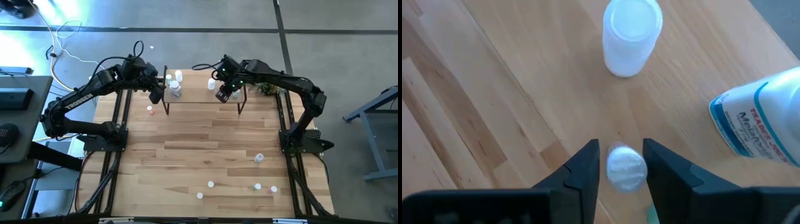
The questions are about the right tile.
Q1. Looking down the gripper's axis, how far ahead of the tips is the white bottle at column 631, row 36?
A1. 17 mm

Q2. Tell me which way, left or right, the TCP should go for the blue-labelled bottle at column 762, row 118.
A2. right

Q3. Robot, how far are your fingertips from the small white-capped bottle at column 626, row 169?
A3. 24 mm

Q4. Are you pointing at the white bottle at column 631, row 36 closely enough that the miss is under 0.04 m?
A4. no

